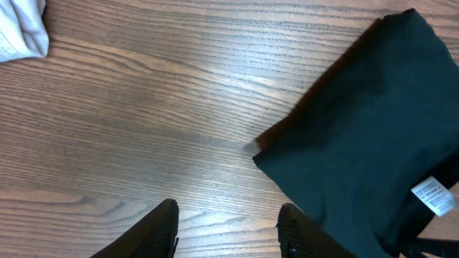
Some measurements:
Q1. what sideways move puts the gripper in line with the garment at x=368, y=140, in cm?
A1. Right: 16.1 cm

Q2. distance from camera to the garment at x=368, y=140, in cm?
A2. 26.8 cm

